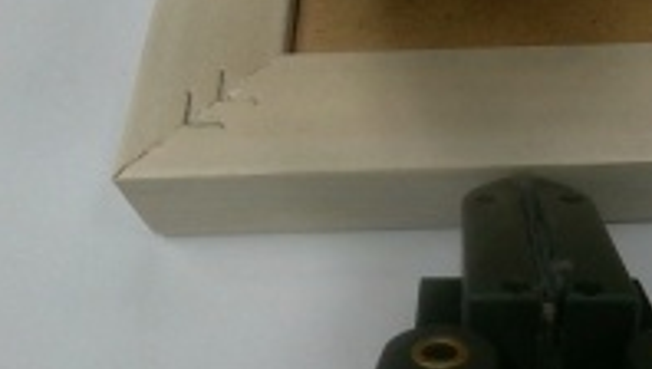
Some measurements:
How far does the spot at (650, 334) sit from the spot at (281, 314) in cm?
about 9.2 cm
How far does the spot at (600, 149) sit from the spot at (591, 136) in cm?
about 0.5 cm
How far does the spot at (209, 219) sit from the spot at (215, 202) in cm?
about 1.4 cm
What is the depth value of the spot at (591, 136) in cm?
about 12.3 cm
